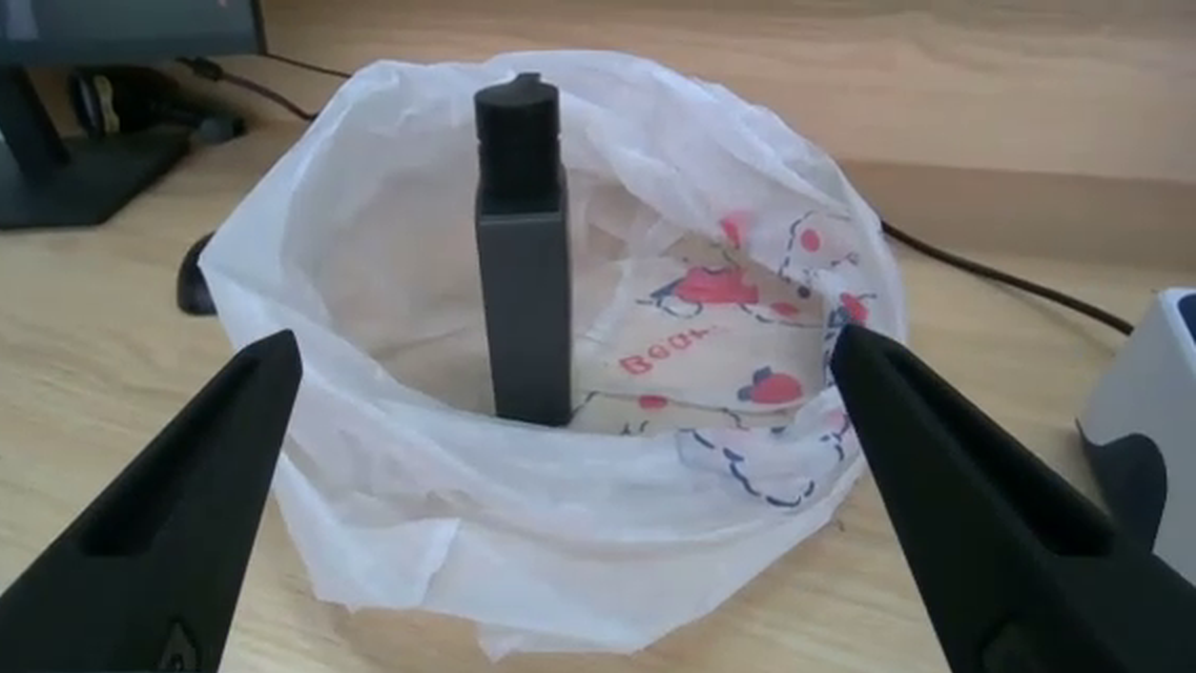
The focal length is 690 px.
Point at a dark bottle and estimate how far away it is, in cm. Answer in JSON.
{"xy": [524, 251], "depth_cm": 25.0}
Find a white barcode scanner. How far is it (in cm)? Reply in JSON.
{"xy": [1144, 421], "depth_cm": 23.0}
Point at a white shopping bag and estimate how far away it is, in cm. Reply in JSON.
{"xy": [480, 568], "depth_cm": 21.3}
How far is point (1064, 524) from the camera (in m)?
0.077
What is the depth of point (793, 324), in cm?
35.0
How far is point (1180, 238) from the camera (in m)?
0.393
